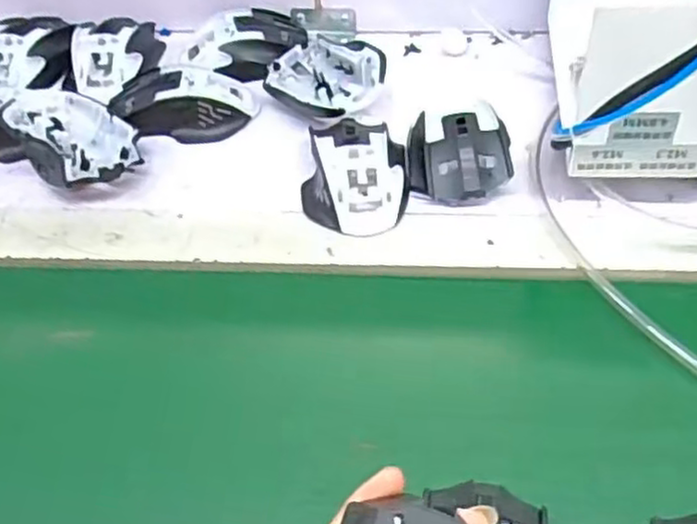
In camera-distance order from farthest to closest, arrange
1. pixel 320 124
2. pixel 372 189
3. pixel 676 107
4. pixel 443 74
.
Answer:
pixel 443 74, pixel 320 124, pixel 372 189, pixel 676 107

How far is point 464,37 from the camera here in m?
0.648

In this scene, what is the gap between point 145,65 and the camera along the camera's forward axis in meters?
0.627

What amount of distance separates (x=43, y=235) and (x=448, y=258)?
275 millimetres

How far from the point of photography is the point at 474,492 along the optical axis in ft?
1.155

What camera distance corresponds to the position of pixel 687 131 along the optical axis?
0.446m

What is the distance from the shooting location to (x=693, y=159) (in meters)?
0.458

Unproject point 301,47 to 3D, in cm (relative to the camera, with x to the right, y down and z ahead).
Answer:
(-4.0, -18.1, 60.7)

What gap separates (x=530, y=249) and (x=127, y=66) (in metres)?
0.371

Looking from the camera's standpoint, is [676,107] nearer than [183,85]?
Yes

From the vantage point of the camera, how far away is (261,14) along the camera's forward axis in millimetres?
638

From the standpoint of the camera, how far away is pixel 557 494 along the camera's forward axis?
373 millimetres

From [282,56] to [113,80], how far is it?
0.474 ft

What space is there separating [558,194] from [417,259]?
12.2cm

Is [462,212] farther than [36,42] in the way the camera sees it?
No

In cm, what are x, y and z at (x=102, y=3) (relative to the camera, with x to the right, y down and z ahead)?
(-24.9, -26.3, 73.3)

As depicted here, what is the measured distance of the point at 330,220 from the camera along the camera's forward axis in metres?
0.487

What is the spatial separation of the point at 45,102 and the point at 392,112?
272 mm

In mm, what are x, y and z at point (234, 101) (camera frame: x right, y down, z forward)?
(-91, -128, 574)

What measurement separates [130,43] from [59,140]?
121 mm

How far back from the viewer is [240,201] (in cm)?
51.4

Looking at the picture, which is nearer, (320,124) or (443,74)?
(320,124)

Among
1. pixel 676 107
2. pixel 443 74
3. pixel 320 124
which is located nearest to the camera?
pixel 676 107
